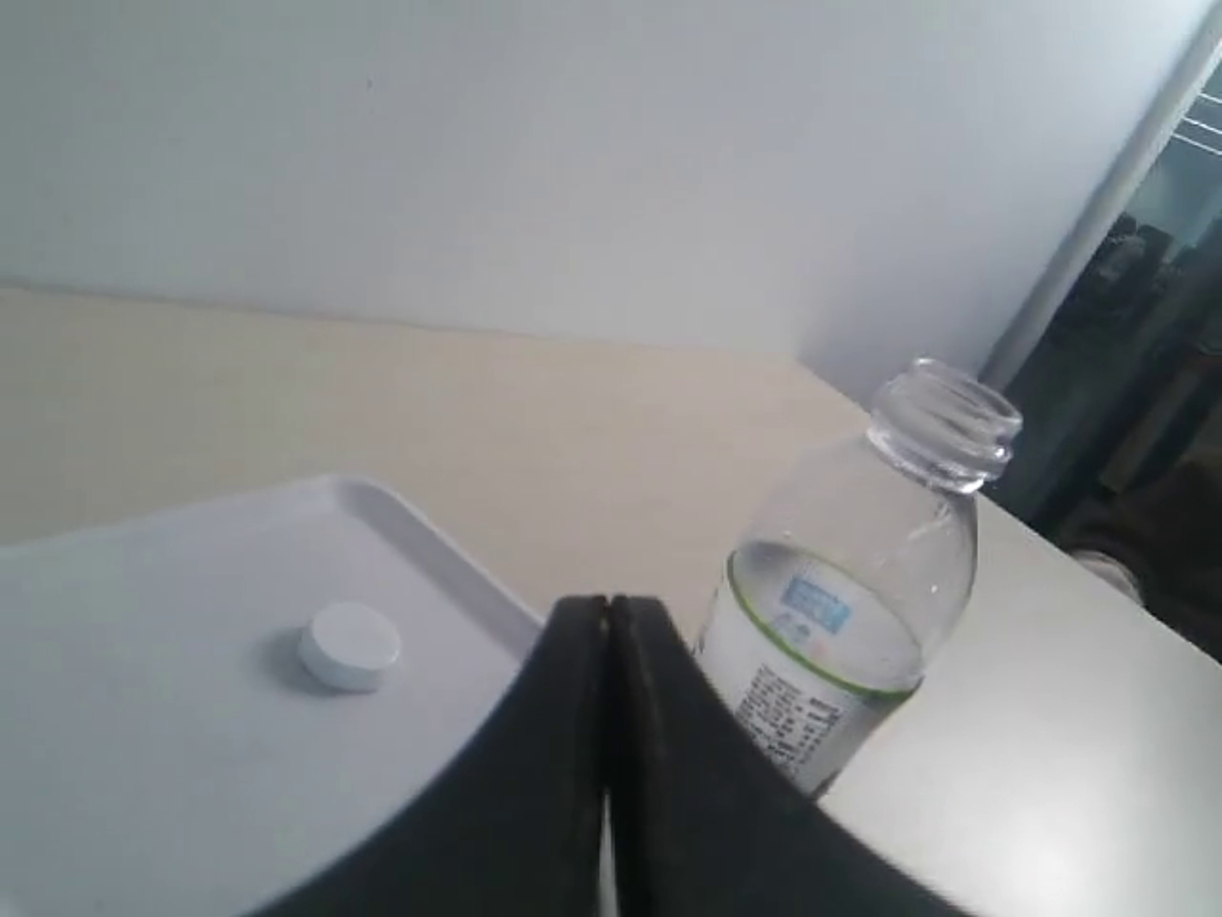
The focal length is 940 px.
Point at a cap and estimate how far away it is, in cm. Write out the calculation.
Pixel: (354, 648)
Edges: (310, 621), (388, 673)
Size in the image = √((388 - 310)² + (673 - 621)²) = 94 px
Physical size ≈ 3.8 cm
Depth = focal length · physical size / size in the image = 940 · 3.8 / 94 = 38.0 cm
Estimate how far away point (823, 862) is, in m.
0.064
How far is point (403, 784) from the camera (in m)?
0.341
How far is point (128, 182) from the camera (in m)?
0.538
